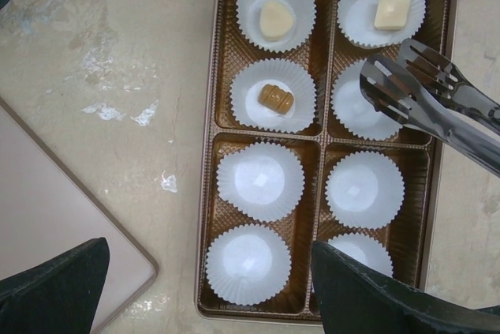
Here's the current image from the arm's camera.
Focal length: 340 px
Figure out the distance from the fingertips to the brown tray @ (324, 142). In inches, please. 7.1
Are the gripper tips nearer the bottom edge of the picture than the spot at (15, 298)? no
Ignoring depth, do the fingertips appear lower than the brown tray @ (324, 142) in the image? yes
